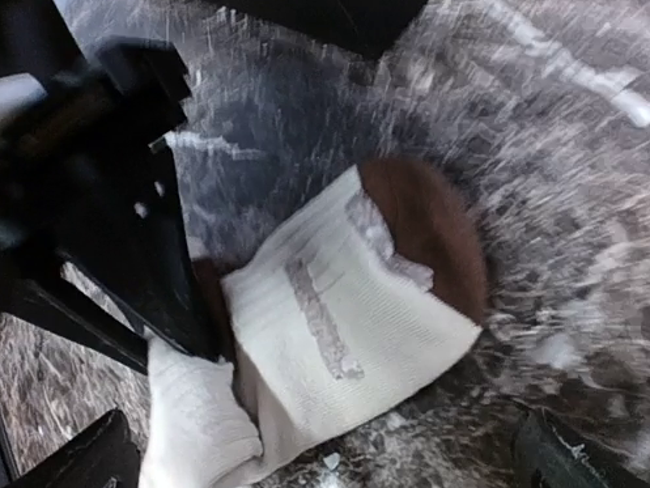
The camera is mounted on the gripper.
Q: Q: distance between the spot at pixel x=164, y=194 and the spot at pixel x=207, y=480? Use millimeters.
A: approximately 93 millimeters
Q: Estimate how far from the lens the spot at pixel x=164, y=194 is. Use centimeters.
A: approximately 14.6 centimeters
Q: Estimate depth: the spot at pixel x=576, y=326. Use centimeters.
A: approximately 11.2 centimeters
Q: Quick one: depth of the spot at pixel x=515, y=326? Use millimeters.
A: approximately 120 millimeters
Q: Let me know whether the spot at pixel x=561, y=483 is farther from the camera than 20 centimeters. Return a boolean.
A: false
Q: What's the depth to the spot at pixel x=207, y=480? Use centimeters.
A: approximately 11.2 centimeters
